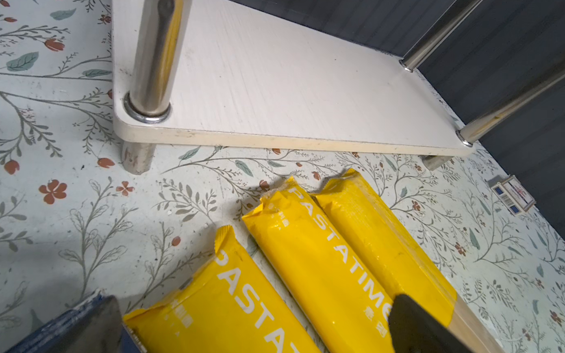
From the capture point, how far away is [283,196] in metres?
0.25

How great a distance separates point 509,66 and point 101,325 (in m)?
0.90

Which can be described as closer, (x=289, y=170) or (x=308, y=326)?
(x=308, y=326)

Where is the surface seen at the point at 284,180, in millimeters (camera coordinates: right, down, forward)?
(0, 4, 298)

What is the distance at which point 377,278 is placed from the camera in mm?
272

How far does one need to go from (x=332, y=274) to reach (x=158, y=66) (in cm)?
19.1

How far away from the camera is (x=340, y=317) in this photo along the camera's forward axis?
214 millimetres

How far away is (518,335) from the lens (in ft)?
1.20

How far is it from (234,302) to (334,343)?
8.0cm

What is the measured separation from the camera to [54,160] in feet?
0.61

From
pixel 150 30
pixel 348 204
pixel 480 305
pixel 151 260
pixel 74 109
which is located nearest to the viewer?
pixel 150 30

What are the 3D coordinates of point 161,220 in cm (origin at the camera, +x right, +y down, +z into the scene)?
(-9.5, 3.2, 20.7)

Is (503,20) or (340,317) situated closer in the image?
(340,317)

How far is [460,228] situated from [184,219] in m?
0.40

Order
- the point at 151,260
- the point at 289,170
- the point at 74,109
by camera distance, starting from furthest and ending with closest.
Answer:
the point at 289,170, the point at 74,109, the point at 151,260

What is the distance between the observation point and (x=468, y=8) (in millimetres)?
450

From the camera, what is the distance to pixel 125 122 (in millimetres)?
160

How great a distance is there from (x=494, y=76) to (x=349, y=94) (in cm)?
60.0

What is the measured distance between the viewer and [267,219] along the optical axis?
226 millimetres

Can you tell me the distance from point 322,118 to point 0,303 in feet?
0.87

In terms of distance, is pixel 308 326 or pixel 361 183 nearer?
pixel 308 326

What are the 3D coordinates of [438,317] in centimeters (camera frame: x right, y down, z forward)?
(13.7, 11.6, 26.8)

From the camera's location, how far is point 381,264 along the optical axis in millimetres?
274
